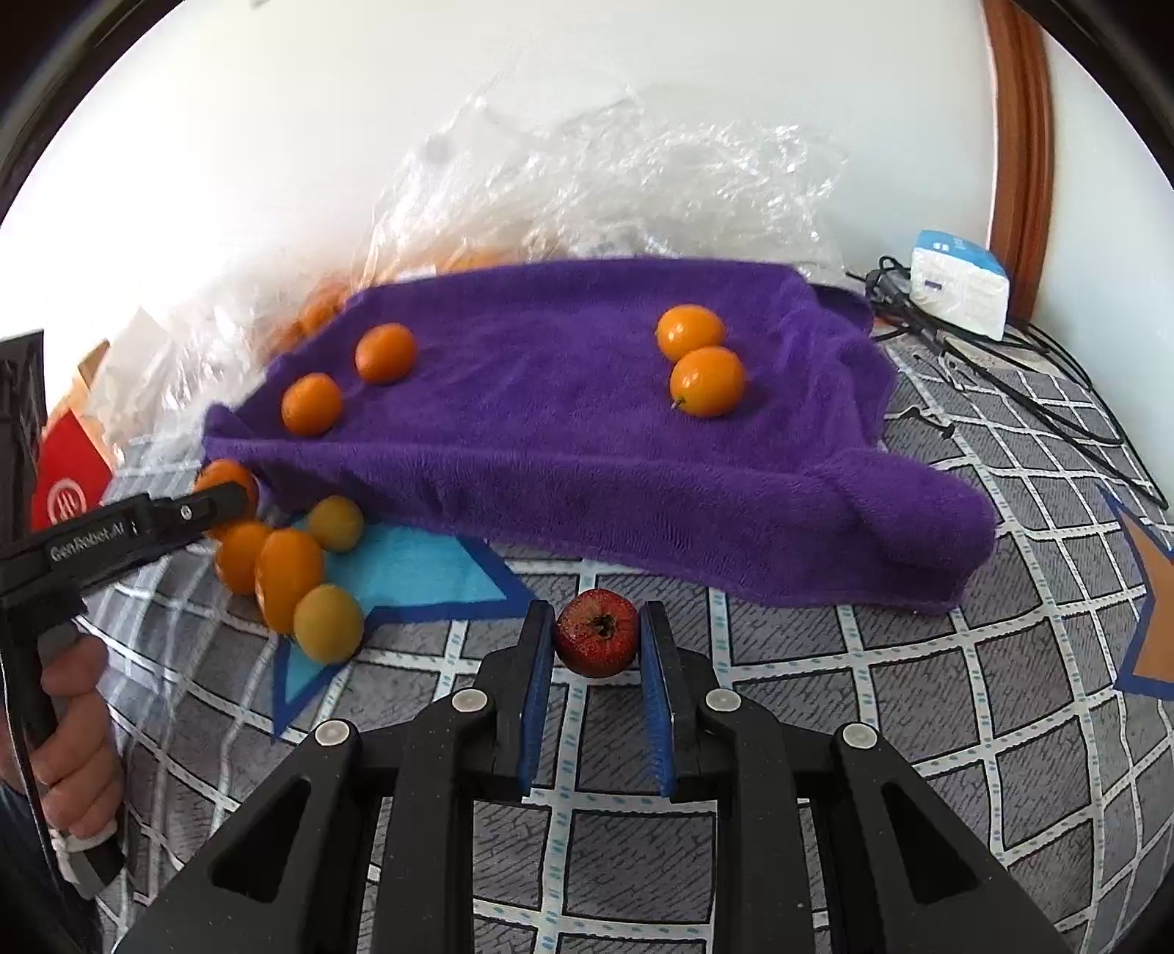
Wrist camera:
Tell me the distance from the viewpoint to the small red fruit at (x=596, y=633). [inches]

~4.2 in.

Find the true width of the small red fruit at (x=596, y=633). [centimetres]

~2.0 cm.

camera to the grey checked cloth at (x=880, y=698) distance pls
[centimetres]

~10.4 cm.

